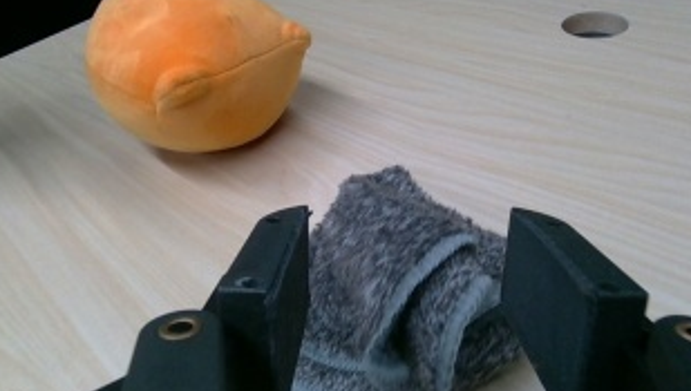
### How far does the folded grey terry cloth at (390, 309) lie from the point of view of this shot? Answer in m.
0.138 meters

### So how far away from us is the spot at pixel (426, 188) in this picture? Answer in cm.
27.9 centimeters

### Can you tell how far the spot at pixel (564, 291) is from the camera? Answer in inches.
3.0 inches

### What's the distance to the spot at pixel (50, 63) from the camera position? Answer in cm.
54.0 centimeters

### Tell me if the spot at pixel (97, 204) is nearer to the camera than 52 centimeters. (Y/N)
Y

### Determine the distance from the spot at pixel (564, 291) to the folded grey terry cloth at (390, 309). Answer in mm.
67 millimeters

